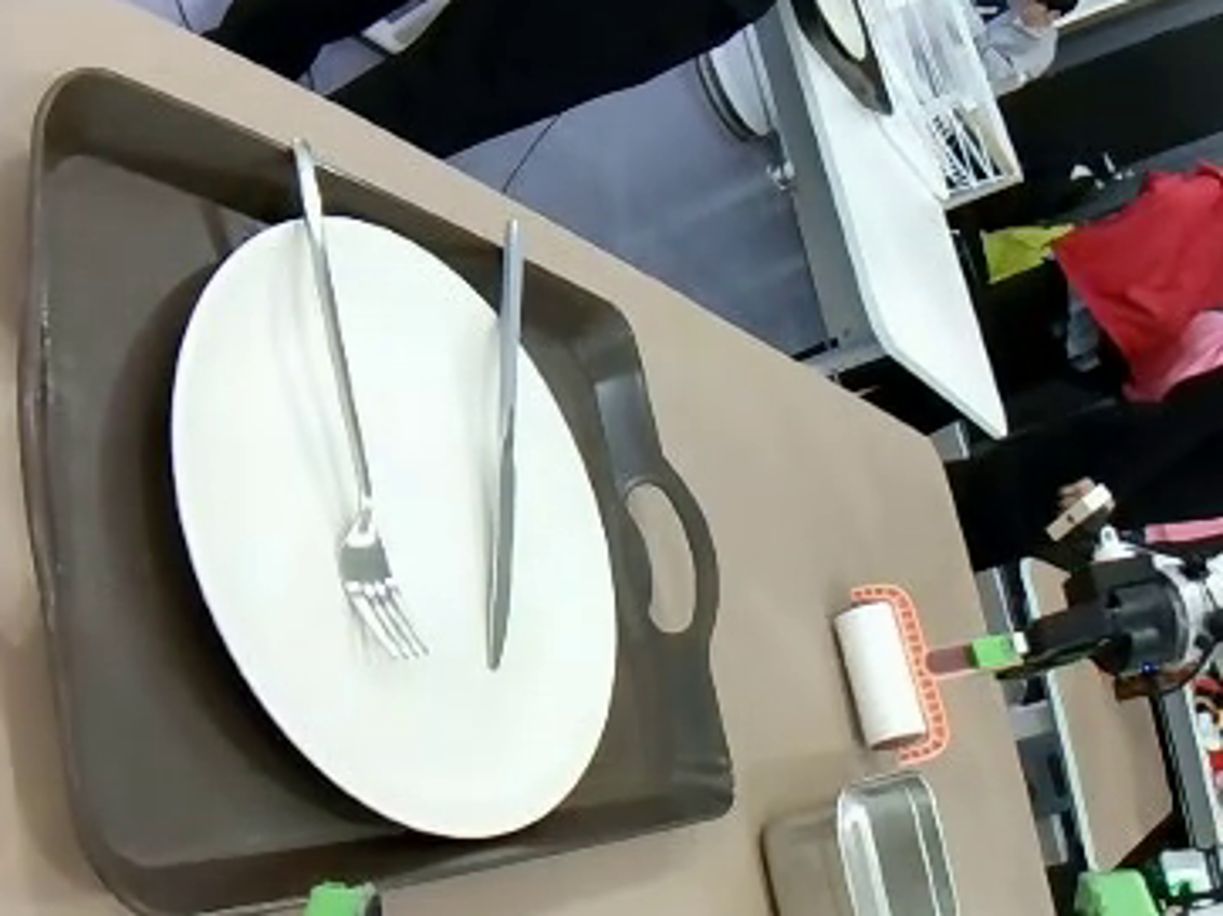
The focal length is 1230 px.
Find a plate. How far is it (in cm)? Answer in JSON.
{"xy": [278, 552], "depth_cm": 41.2}
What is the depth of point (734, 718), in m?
0.718
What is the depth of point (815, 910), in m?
0.667
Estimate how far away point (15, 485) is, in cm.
33.5
